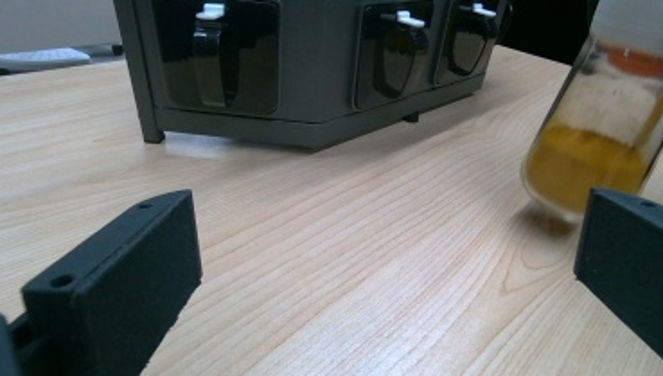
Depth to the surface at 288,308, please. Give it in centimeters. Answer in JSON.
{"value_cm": 21.3}
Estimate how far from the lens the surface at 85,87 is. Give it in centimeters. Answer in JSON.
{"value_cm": 43.5}
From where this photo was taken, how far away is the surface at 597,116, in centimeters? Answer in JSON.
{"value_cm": 22.1}
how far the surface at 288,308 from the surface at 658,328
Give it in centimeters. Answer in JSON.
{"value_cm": 16.7}
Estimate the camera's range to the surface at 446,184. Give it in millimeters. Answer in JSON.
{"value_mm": 326}
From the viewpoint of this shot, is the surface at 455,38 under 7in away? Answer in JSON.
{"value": false}
